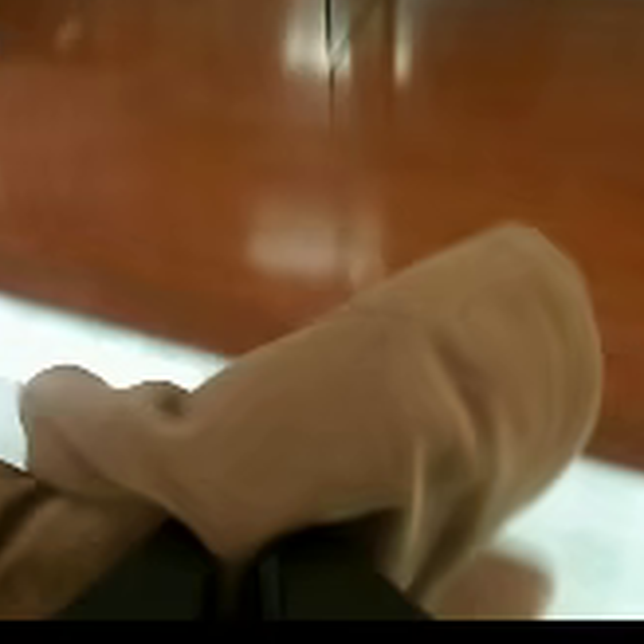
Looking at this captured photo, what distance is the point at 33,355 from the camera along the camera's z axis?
828 mm

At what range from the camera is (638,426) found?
74.7 centimetres

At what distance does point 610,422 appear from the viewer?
0.750 metres

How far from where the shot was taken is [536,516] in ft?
2.262

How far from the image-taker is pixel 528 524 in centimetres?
68.5
